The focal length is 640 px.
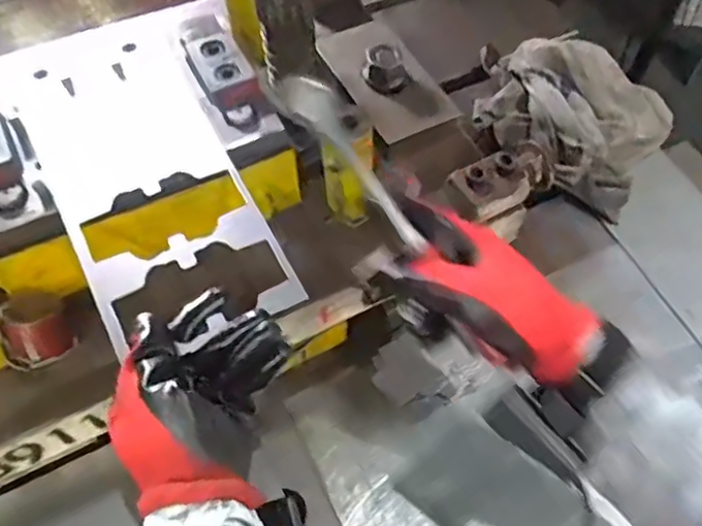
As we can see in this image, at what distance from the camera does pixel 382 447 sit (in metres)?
0.592

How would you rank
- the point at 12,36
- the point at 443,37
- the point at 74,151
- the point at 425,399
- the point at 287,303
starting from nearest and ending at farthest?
the point at 287,303 < the point at 74,151 < the point at 425,399 < the point at 443,37 < the point at 12,36

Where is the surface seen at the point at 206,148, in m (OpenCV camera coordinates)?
(-0.105, -0.084, 0.493)

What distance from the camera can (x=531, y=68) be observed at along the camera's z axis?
2.477 ft

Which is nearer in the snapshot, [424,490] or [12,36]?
[424,490]

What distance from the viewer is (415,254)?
39.7 centimetres

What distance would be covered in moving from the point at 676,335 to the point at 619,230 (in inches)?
5.27

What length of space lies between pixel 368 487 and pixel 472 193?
27.9cm

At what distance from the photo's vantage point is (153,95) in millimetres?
522

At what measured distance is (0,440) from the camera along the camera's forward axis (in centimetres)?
46.9

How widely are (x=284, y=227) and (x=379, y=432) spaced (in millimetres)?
214

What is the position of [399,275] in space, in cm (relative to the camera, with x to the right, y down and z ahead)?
(3.1, 0.9, 39.9)

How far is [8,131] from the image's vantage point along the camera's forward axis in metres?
0.490

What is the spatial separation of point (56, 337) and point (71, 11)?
0.994m

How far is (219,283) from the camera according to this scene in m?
0.536

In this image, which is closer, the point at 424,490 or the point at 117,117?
the point at 117,117

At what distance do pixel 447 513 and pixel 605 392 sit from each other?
0.293 metres

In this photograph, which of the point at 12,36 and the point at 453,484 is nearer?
the point at 453,484

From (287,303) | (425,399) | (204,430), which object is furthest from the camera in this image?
(425,399)

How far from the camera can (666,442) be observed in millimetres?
349

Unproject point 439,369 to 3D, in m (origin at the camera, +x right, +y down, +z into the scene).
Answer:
(0.082, 0.099, 0.574)

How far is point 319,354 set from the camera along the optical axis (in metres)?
0.600

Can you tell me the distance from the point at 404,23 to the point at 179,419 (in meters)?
0.798
